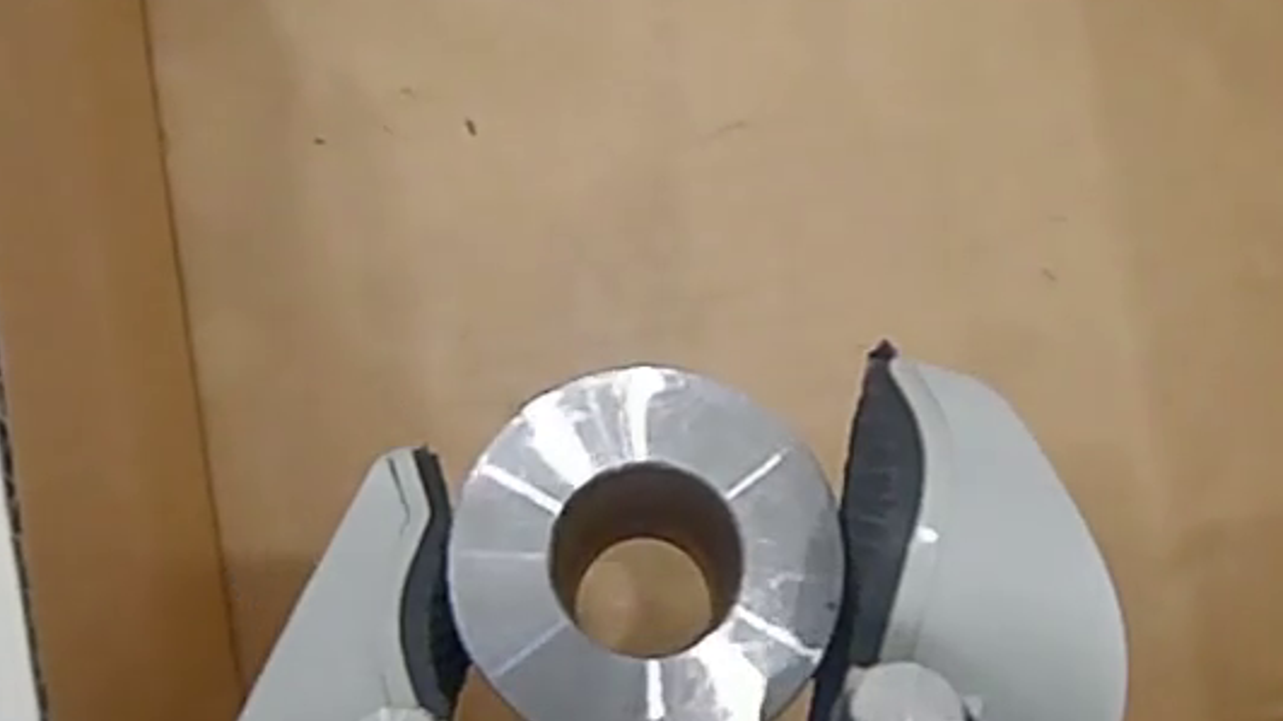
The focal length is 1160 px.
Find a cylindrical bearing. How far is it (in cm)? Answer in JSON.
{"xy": [616, 454], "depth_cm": 11.3}
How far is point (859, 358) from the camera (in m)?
0.192
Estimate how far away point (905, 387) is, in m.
0.114
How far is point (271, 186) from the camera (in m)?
0.188
